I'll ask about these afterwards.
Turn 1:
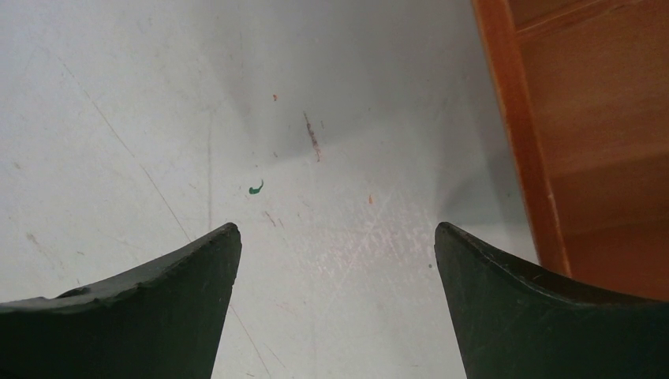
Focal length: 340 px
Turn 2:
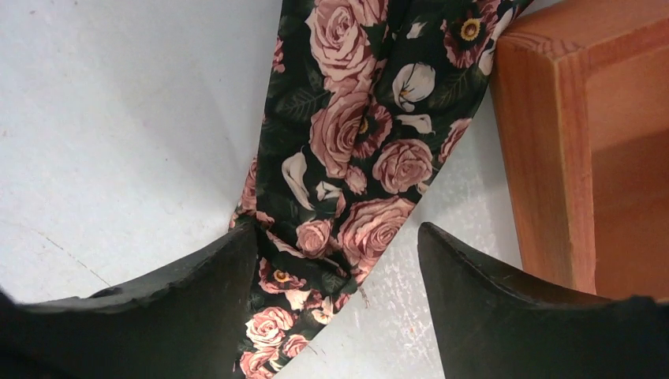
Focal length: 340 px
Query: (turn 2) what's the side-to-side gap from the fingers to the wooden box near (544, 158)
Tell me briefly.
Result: Maybe 6.1 centimetres right.
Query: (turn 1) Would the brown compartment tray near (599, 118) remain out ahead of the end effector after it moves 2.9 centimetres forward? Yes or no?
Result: No
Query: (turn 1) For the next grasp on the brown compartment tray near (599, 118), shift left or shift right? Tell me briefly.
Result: Right for the brown compartment tray near (599, 118).
